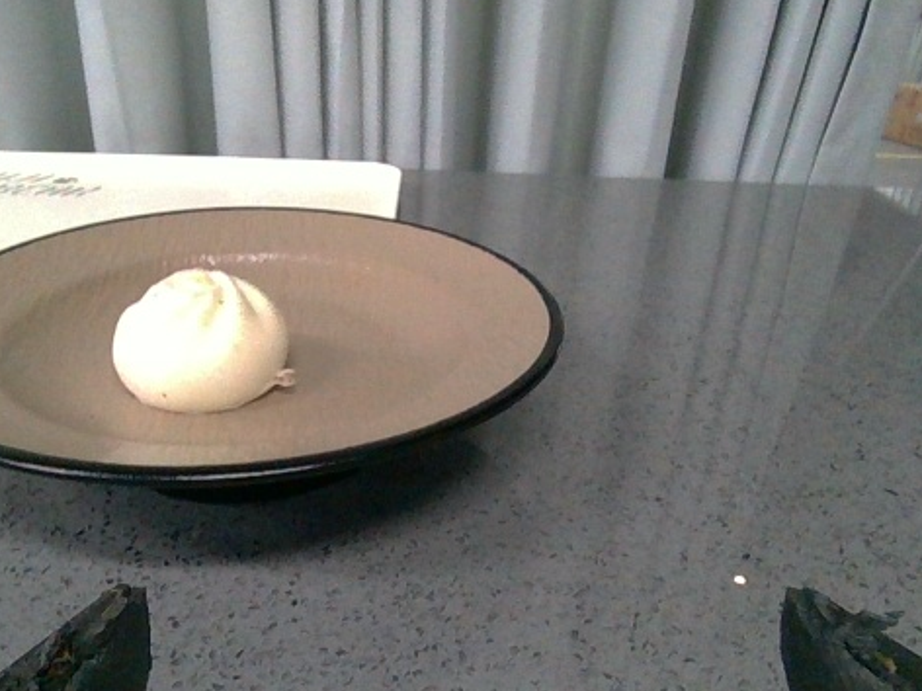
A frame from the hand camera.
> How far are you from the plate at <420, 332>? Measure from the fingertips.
207 mm
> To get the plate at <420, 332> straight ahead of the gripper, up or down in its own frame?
down
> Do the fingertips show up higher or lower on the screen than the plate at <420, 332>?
lower
